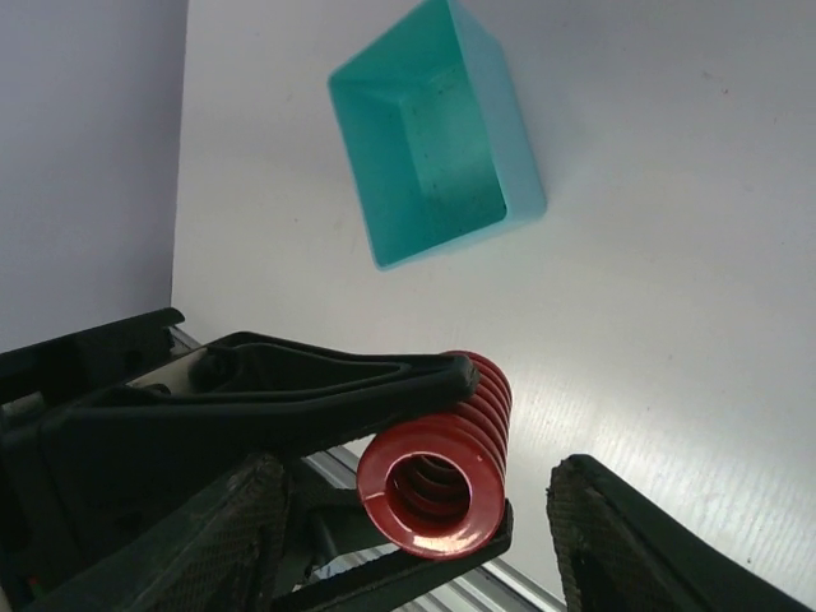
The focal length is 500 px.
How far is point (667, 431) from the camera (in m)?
0.308
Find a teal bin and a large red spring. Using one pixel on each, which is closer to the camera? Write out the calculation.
Teal bin: at (426, 107), depth ≈ 37.8 cm
Large red spring: at (431, 472), depth ≈ 11.0 cm
Compare the depths: 11.0 < 37.8
Closer: large red spring
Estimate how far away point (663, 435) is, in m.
0.310
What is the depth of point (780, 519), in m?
0.279
